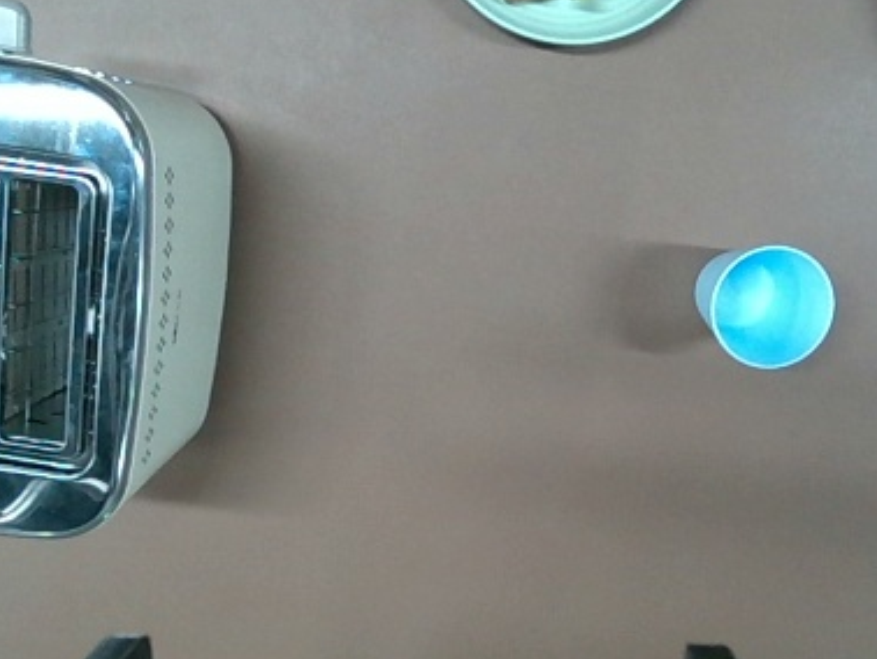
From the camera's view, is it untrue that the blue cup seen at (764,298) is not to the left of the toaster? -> no
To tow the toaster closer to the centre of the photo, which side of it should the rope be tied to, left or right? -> right
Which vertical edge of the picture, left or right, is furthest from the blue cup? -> left
